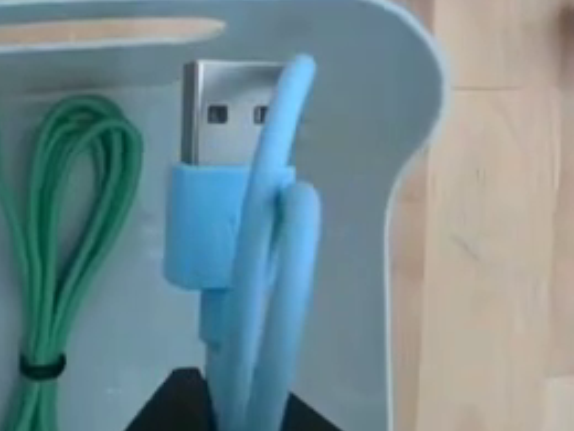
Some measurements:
does the camera sit more than 400 millimetres from pixel <67, 173>
Write 1 for yes and 0 for no.
0
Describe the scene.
A light blue USB cable is looped in the middle of the view, with dark gripper parts at the bottom edge. A green cord held by a black tie is on the left, in a pale blue-grey tray. The tray sits on a light wooden surface.
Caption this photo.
A blue cable and a bundled green cord over a pale tray.
camera-to-pixel <290, 23> minus camera-to-silver USB plug at <221, 109>, in mm? A rough figure will do. Say it as you would aloud.
Sixty-four millimetres.
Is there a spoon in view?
No, there's no spoon in view.
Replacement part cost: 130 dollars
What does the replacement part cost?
130 dollars
